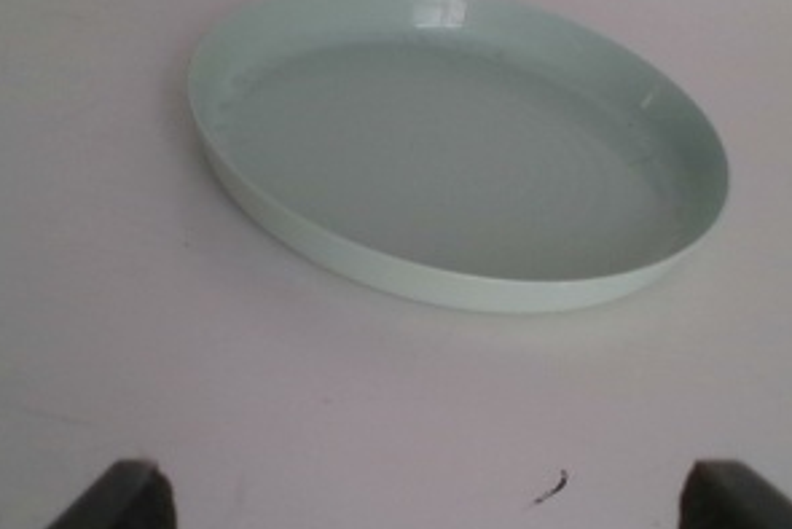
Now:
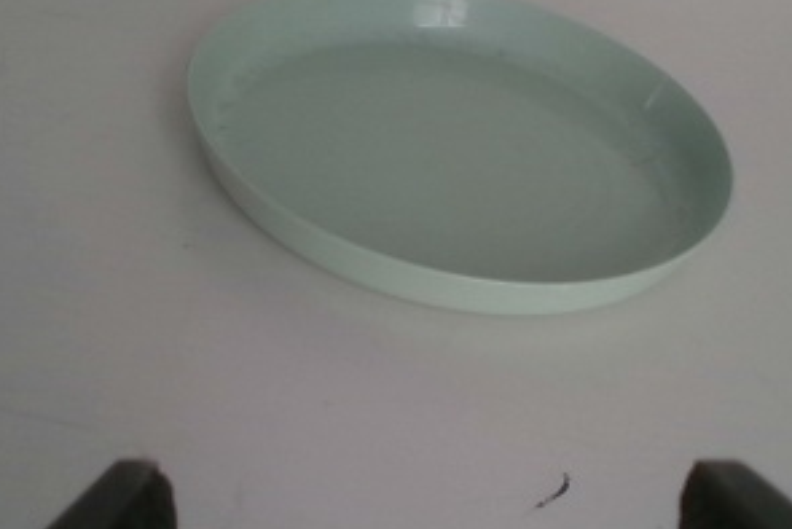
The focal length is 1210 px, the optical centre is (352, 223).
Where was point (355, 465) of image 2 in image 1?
[356, 462]
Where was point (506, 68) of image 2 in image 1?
[504, 68]
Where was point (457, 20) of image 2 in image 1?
[455, 20]
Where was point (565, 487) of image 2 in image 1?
[562, 483]
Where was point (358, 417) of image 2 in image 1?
[359, 414]
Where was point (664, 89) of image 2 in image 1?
[662, 90]
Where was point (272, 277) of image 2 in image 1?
[273, 276]
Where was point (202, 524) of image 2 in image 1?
[205, 521]
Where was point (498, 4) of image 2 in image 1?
[496, 4]
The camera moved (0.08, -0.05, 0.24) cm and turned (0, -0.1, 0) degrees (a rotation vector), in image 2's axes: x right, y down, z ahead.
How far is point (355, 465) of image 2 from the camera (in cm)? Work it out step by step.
Same point in image 1: (356, 462)
Lens distortion: small
Corrected for the turn = (356, 462) rotated by (0, 0.1, 0) degrees = (358, 462)
Parallax in x = 358 − 355 = 3 px, too small to triangulate
Estimated depth ≈ 29.7 cm
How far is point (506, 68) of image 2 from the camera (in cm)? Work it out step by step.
Same point in image 1: (504, 68)
Lens distortion: small
Corrected for the turn = (504, 68) rotated by (0, 0.1, 0) degrees = (506, 68)
Parallax in x = 506 − 506 = 0 px, too small to triangulate
Estimated depth ≈ 47.8 cm
